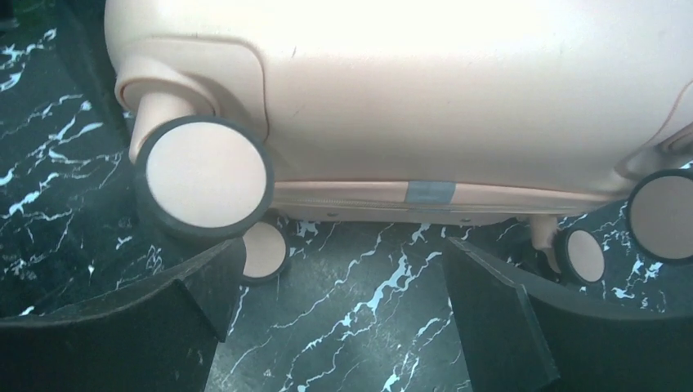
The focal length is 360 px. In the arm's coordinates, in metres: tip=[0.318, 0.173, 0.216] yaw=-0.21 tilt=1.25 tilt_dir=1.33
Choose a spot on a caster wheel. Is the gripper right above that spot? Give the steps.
Caster wheel: at (660, 206)
Going straight down, the gripper lands at: (323, 296)
Gap right in the image: about 0.189 m
Gap up in the image: about 0.031 m
Image right, in the arm's axes = (cos(yaw), sin(yaw)) = (cos(-0.21), sin(-0.21)) = (0.978, -0.208)
Image up, in the arm's axes = (-sin(yaw), cos(yaw)) = (0.208, 0.978)
Move = gap right * image right + gap up * image up = 0.189 * (0.978, -0.208) + 0.031 * (0.208, 0.978) = (0.191, -0.009) m
Target = tip + move = (0.318, 0.173) + (0.191, -0.009) = (0.509, 0.164) m
Distance to move = sqrt(0.191^2 + (-0.009)^2) = 0.191 m
Lined up (within 0.02 m)? 0.191 >= 0.02, so no
